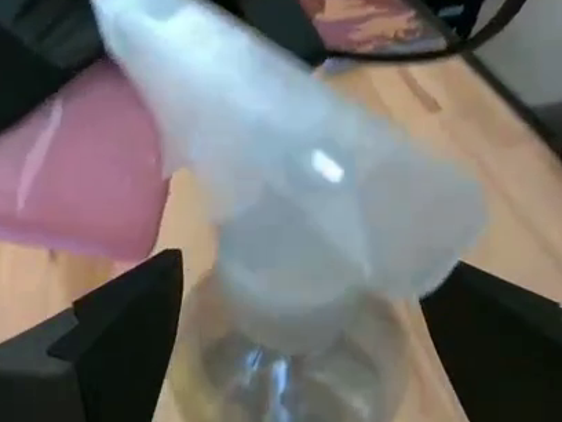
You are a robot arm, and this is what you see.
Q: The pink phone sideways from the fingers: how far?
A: Left 8.2 cm.
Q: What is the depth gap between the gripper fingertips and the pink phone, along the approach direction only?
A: Around 5.2 cm.
